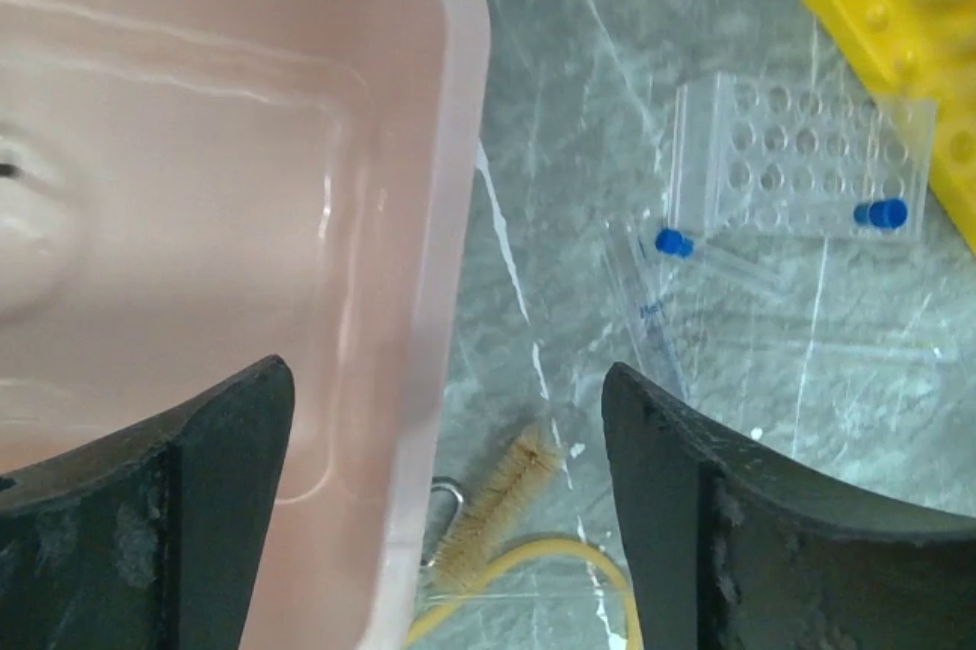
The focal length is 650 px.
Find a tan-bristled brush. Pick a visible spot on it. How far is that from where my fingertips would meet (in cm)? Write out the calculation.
Where the fingertips would meet: at (446, 371), depth: about 14.9 cm
Tan-bristled brush: at (476, 535), depth: about 32.3 cm
Ahead = object depth - fingertip depth = 32.3 - 14.9 = 17.4 cm
Right of the fingertips: about 0.8 cm
Down from the fingertips: about 10.2 cm
Straight-line distance = sqrt(ahead^2 + right^2 + down^2) = sqrt(17.4^2 + 0.8^2 + 10.2^2) = 20.2 cm
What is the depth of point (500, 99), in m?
0.316
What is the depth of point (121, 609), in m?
0.077
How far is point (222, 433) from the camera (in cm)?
10.7
